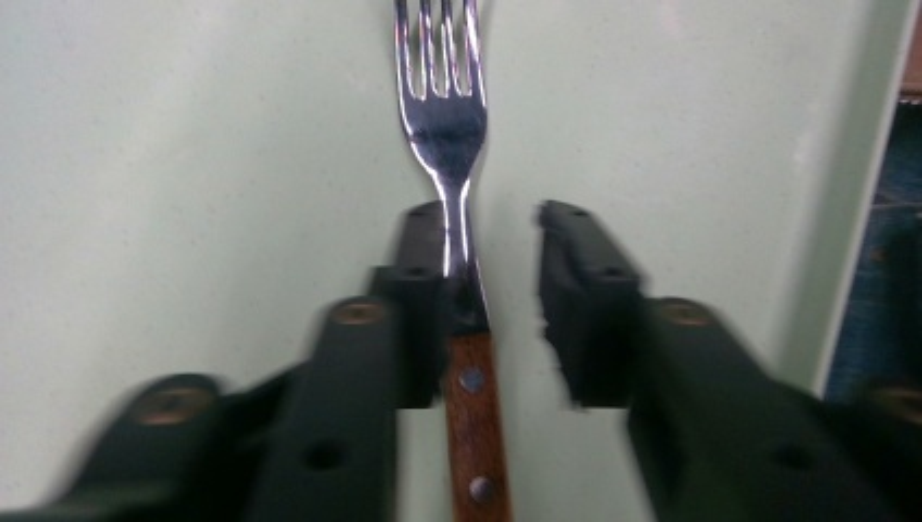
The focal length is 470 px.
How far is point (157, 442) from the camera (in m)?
0.055
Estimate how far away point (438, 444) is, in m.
0.113
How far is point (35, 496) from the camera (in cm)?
11.6
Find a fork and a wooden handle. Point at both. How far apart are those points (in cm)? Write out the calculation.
Fork: pixel (440, 88), depth: about 13.3 cm
Wooden handle: pixel (472, 399), depth: about 10.4 cm
Offset across the image: about 8.0 cm
Depth offset = 13.3 - 10.4 = 2.9 cm
Straight-line distance = sqrt(offset across the image^2 + depth offset^2) = sqrt(8.0^2 + 2.9^2) = 8.5 cm
